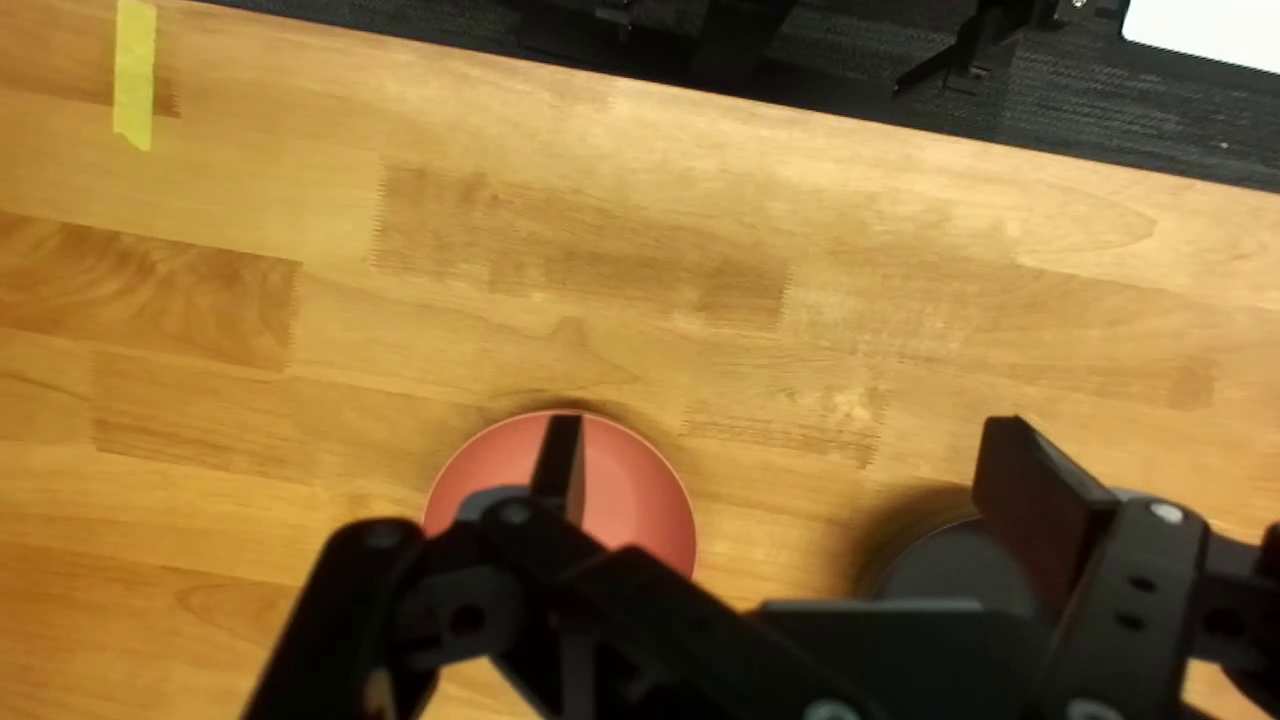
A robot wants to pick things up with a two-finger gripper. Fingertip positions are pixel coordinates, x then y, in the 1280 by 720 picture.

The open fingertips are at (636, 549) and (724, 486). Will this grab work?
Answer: Yes

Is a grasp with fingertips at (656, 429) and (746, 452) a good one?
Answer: No

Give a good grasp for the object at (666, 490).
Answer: [[650, 422], [702, 545]]

